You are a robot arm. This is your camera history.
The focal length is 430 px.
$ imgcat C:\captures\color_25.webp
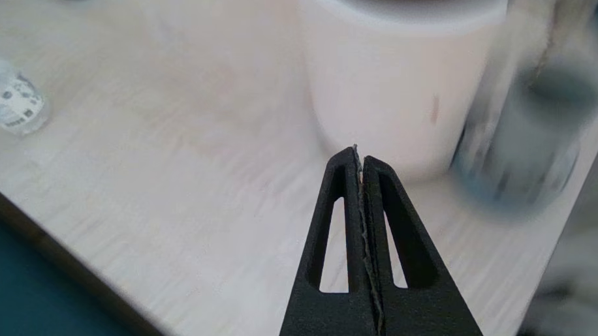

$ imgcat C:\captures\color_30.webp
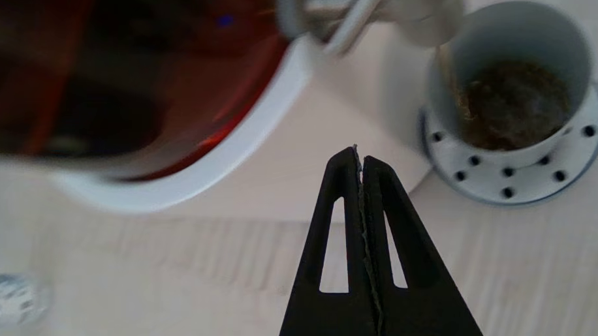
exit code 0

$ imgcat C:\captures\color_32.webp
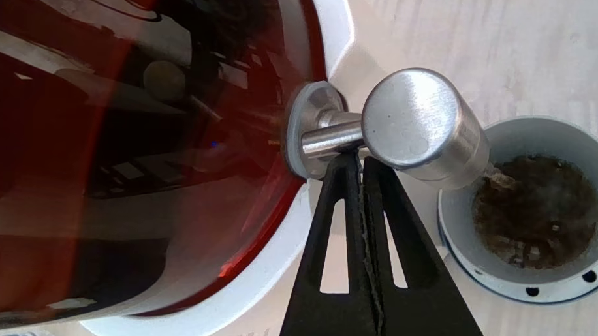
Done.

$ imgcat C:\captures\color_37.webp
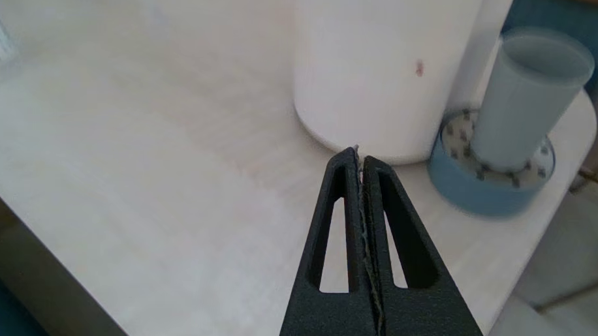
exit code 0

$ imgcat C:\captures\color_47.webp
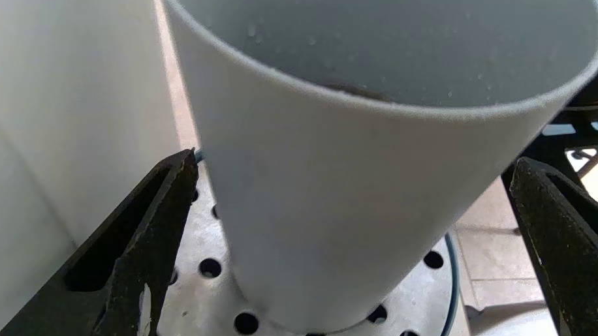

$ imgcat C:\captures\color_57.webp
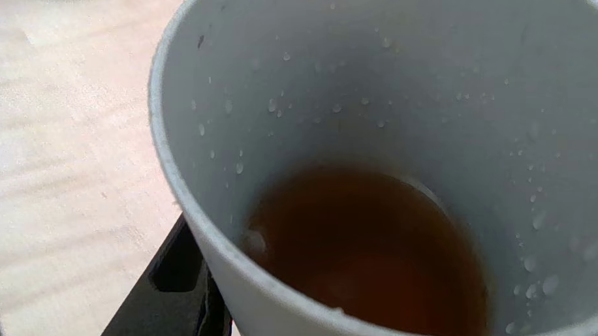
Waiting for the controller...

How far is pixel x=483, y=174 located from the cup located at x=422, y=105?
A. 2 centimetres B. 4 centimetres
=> A
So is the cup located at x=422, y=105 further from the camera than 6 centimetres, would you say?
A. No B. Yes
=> B
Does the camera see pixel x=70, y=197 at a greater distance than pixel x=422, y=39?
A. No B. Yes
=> B
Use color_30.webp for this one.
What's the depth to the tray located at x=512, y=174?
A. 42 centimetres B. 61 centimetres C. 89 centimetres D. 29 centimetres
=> D
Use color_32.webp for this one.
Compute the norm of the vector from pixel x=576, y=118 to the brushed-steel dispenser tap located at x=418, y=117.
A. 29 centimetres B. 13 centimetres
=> A
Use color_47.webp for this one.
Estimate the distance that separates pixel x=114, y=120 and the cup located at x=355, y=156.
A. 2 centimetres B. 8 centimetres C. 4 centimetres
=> B
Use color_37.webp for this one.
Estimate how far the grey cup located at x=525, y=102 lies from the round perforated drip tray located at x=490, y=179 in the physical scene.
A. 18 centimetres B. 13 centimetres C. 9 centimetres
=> C
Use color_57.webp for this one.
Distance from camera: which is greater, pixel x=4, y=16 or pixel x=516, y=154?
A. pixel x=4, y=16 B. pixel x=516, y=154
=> A
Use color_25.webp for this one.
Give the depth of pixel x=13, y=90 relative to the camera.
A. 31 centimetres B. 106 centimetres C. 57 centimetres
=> C
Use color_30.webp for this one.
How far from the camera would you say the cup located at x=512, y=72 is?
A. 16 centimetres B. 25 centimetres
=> B
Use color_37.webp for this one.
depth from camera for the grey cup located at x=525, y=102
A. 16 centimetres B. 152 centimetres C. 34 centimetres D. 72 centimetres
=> C
